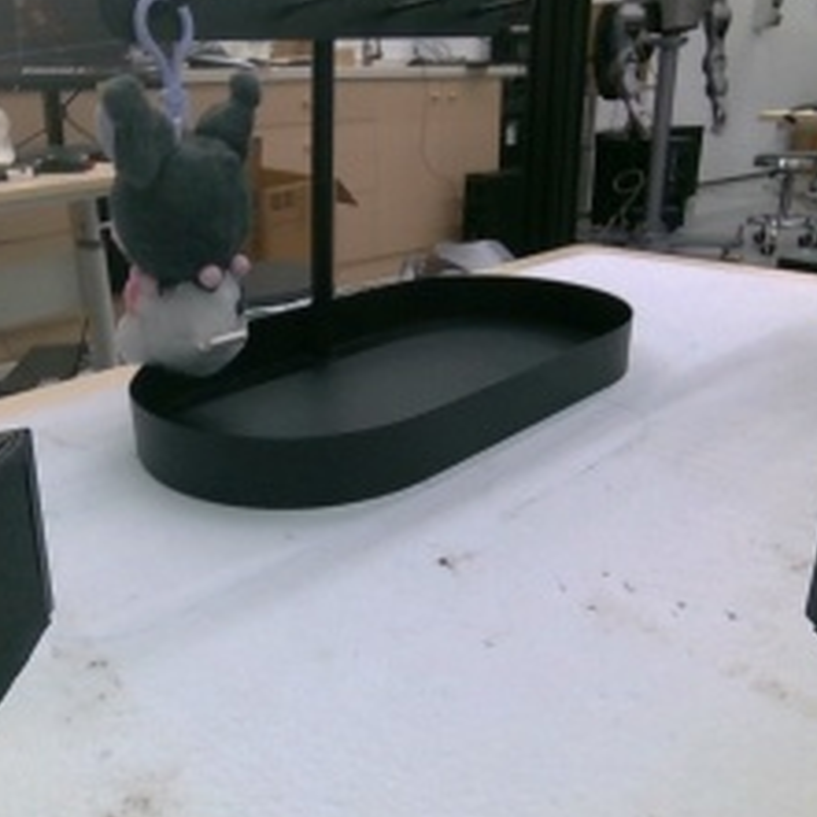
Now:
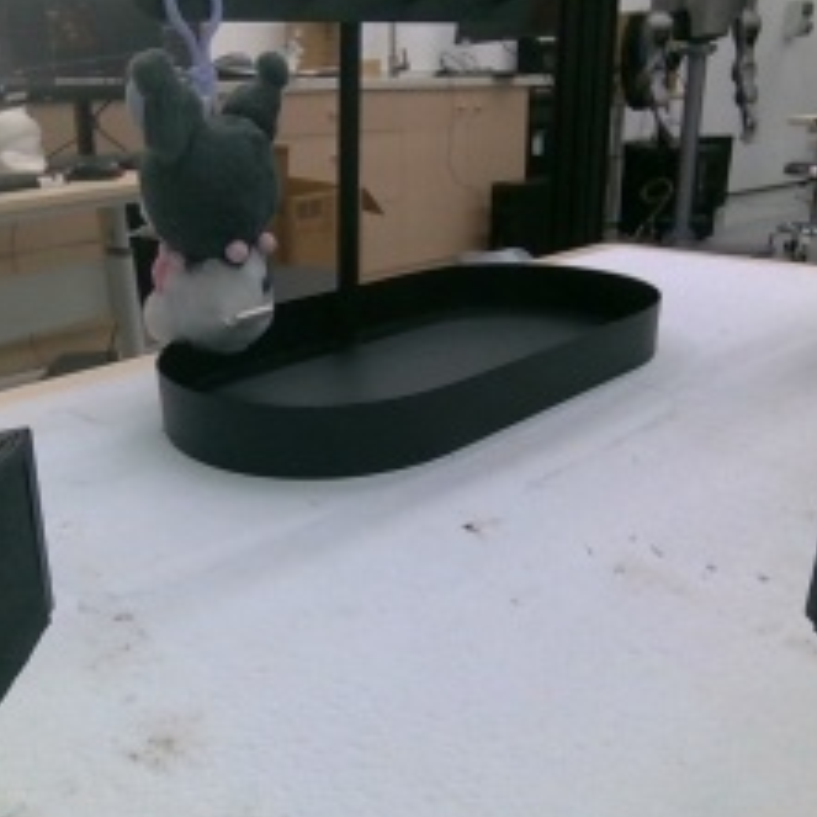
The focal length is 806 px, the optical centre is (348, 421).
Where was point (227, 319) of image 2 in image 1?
[200, 344]
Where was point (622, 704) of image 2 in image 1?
[595, 754]
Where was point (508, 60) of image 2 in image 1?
[481, 50]
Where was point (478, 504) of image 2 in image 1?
[453, 537]
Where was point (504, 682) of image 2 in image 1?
[479, 731]
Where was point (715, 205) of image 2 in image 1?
[686, 194]
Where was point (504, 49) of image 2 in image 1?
[478, 39]
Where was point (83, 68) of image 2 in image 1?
[51, 57]
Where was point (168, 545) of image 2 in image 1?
[142, 582]
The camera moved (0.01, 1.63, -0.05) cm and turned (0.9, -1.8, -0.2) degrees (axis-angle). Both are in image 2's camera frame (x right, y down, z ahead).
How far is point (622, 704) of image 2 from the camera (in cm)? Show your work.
In image 1: (595, 754)
Lens distortion: small
Without the rotation = (595, 754) rotated by (-0.9, 1.8, 0.2) degrees = (624, 773)
Parallax in y = 773 - 704 = 69 px
Pixels from centre = 773 - 421 = 352 px
Depth = (focal length * move down - pixels from centre * move ahead) / parallax = (806 * 1.63 - 352 * (-0.05)) / 69 = (1313.78 - (-17.6)) / 69 = 1331.38 / 69 = 19.3 cm
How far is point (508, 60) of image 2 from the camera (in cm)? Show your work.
In image 1: (481, 50)
Lens distortion: small
Without the rotation = (481, 50) rotated by (-0.9, 1.8, 0.2) degrees = (507, 64)
Parallax in y = 64 - 60 = 4 px, too small to triangulate
Estimated depth ~ 354.1 cm
